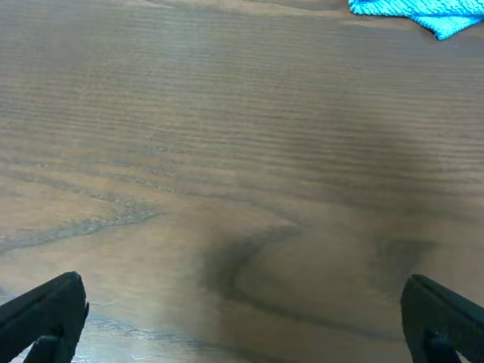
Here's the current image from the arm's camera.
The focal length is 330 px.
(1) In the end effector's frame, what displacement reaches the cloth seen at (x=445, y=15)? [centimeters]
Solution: right 16.5, up 8.3, forward 22.2
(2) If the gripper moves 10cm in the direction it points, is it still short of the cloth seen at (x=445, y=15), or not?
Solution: Yes
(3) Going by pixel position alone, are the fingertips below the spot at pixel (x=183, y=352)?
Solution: No
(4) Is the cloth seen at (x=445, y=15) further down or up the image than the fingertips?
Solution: Up
